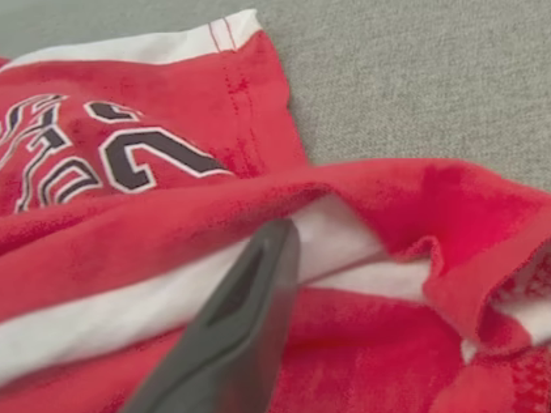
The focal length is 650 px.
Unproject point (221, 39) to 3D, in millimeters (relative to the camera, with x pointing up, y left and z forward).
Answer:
(56, 17, 221)

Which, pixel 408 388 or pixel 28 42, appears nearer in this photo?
pixel 408 388

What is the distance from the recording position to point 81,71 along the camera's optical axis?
0.205 meters

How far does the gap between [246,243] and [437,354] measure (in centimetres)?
3.8

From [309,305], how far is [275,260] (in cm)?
2.3

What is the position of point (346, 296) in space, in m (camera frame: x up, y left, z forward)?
(-0.016, -0.013, 0.115)

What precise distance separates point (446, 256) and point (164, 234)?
4.7cm

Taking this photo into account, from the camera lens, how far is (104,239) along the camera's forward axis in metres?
0.114

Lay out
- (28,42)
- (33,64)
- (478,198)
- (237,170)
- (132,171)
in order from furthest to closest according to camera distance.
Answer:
(28,42) → (33,64) → (237,170) → (132,171) → (478,198)

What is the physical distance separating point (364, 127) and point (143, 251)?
84 millimetres

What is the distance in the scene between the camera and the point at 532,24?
0.565 feet

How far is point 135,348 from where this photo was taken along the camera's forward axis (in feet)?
0.376

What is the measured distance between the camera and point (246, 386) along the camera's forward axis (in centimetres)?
8.6

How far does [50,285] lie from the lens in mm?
117

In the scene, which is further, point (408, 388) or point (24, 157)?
point (24, 157)

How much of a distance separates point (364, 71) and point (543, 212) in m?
0.107

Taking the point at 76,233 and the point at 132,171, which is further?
the point at 132,171

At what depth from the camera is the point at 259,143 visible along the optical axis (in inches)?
7.26

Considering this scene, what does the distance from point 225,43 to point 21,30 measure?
18.9 cm

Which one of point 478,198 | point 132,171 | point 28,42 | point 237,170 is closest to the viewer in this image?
point 478,198

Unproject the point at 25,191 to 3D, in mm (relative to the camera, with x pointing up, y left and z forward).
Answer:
(3, 52, 153)

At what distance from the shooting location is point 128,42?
0.219 meters

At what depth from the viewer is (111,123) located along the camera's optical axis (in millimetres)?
160
